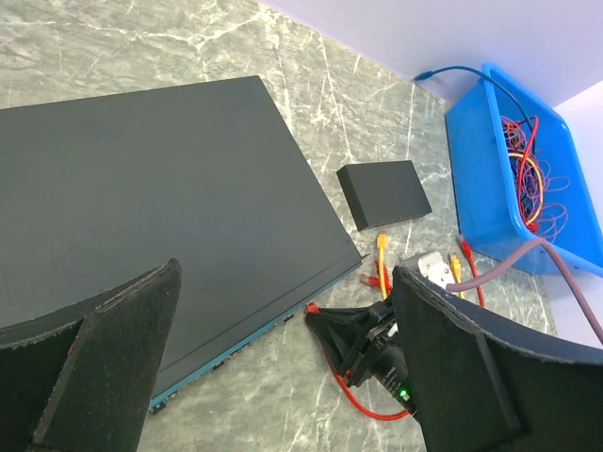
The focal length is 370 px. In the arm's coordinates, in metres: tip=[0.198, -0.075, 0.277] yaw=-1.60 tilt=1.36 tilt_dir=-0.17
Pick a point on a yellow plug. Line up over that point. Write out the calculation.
Yellow plug: at (382, 239)
Going straight down, the gripper lands at: (148, 343)
Gap right in the image ≈ 0.302 m
Gap up in the image ≈ 0.173 m
Image right, in the arm's axes = (cos(yaw), sin(yaw)) = (cos(-1.60), sin(-1.60)) = (-0.029, -1.000)
Image up, in the arm's axes = (-sin(yaw), cos(yaw)) = (1.000, -0.029)
Move = gap right · image right + gap up · image up = 0.302 · (-0.029, -1.000) + 0.173 · (1.000, -0.029) = (0.164, -0.307) m
New position = tip + move = (0.198, -0.075) + (0.164, -0.307) = (0.362, -0.382) m
Length of the move = √(0.164² + (-0.307)²) = 0.348 m
Lined up already (within 0.02 m)? 0.348 ≥ 0.02, so no
